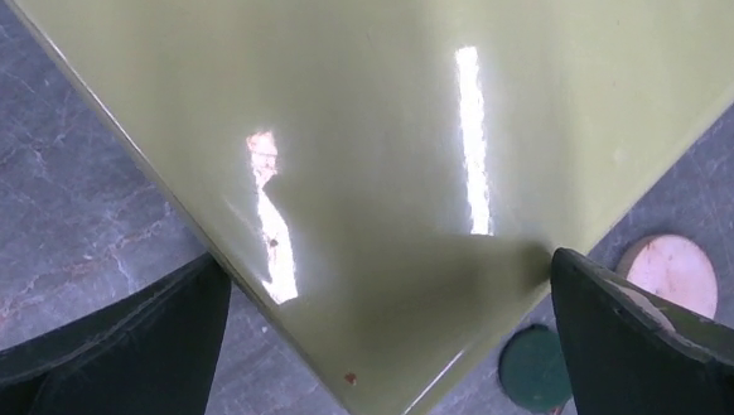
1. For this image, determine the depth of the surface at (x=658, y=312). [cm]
9.5
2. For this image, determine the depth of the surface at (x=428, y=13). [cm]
12.7
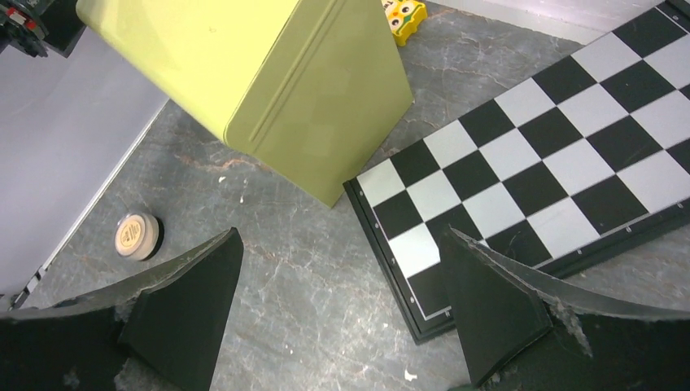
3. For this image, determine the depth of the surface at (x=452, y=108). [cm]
36.4
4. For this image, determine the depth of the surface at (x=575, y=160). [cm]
27.3
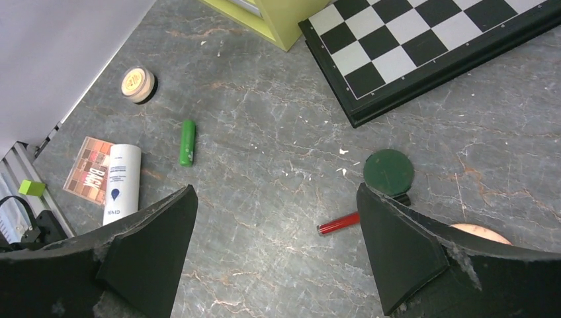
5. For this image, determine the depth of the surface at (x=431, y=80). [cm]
31.3
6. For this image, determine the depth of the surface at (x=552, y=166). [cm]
27.3
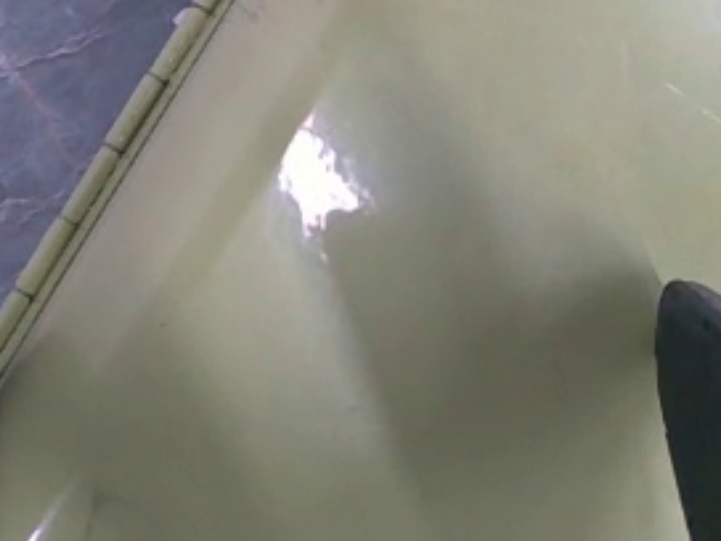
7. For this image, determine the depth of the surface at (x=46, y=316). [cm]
14.8
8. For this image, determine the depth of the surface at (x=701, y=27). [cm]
15.1
